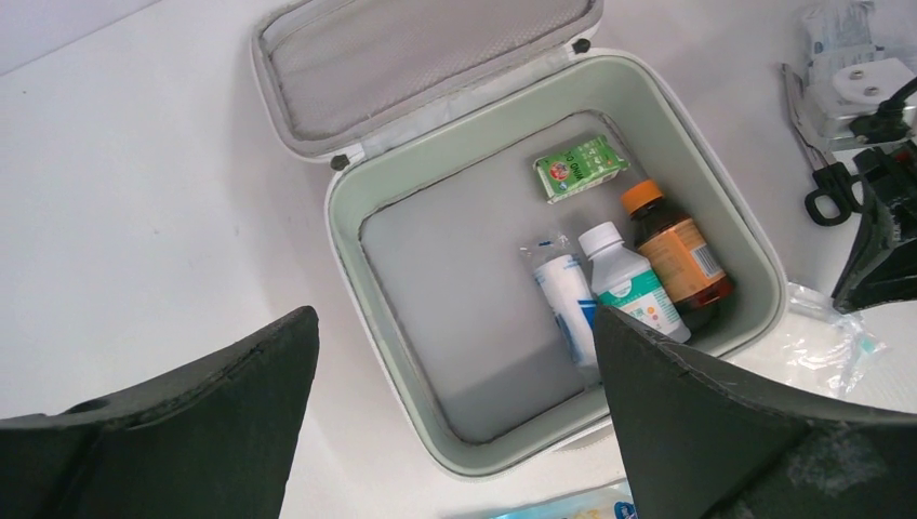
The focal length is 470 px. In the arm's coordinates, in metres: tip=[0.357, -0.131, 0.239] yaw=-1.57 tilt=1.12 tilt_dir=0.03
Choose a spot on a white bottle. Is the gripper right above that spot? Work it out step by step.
White bottle: pixel (633, 287)
Where the gripper would land: (474, 351)
Offset right in the image ≈ 0.111 m
Offset up in the image ≈ 0.041 m
Image right, in the arm's axes = (cos(yaw), sin(yaw)) = (cos(-1.57), sin(-1.57)) = (0.001, -1.000)
Image up, in the arm's axes = (-sin(yaw), cos(yaw)) = (1.000, 0.001)
Move = offset right × image right + offset up × image up = 0.111 × (0.001, -1.000) + 0.041 × (1.000, 0.001) = (0.041, -0.111) m
New position = tip + move = (0.357, -0.131) + (0.041, -0.111) = (0.398, -0.242) m
Distance to move = √(0.041² + (-0.111)²) = 0.118 m
Lined up (within 0.02 m)? 0.118 ≥ 0.02, so no
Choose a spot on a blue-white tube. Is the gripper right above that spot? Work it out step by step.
Blue-white tube: pixel (568, 297)
Where the gripper would land: (474, 351)
Offset right in the image ≈ 0.069 m
Offset up in the image ≈ 0.036 m
Image right, in the arm's axes = (cos(yaw), sin(yaw)) = (cos(-1.57), sin(-1.57)) = (0.001, -1.000)
Image up, in the arm's axes = (-sin(yaw), cos(yaw)) = (1.000, 0.001)
Move = offset right × image right + offset up × image up = 0.069 × (0.001, -1.000) + 0.036 × (1.000, 0.001) = (0.036, -0.069) m
New position = tip + move = (0.357, -0.131) + (0.036, -0.069) = (0.393, -0.200) m
Distance to move = √(0.036² + (-0.069)²) = 0.078 m
Lined up (within 0.02 m)? 0.078 ≥ 0.02, so no
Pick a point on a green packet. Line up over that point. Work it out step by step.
Green packet: pixel (581, 168)
Where the gripper would land: (474, 351)
Offset right in the image ≈ 0.086 m
Offset up in the image ≈ 0.139 m
Image right, in the arm's axes = (cos(yaw), sin(yaw)) = (cos(-1.57), sin(-1.57)) = (0.001, -1.000)
Image up, in the arm's axes = (-sin(yaw), cos(yaw)) = (1.000, 0.001)
Move = offset right × image right + offset up × image up = 0.086 × (0.001, -1.000) + 0.139 × (1.000, 0.001) = (0.139, -0.086) m
New position = tip + move = (0.357, -0.131) + (0.139, -0.086) = (0.496, -0.217) m
Distance to move = √(0.139² + (-0.086)²) = 0.163 m
Lined up already (within 0.02 m)? 0.163 ≥ 0.02, so no
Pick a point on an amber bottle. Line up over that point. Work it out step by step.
Amber bottle: pixel (676, 254)
Where the gripper would land: (474, 351)
Offset right in the image ≈ 0.144 m
Offset up in the image ≈ 0.064 m
Image right, in the arm's axes = (cos(yaw), sin(yaw)) = (cos(-1.57), sin(-1.57)) = (0.001, -1.000)
Image up, in the arm's axes = (-sin(yaw), cos(yaw)) = (1.000, 0.001)
Move = offset right × image right + offset up × image up = 0.144 × (0.001, -1.000) + 0.064 × (1.000, 0.001) = (0.064, -0.144) m
New position = tip + move = (0.357, -0.131) + (0.064, -0.144) = (0.421, -0.275) m
Distance to move = √(0.064² + (-0.144)²) = 0.158 m
Lined up already (within 0.02 m)? 0.158 ≥ 0.02, so no
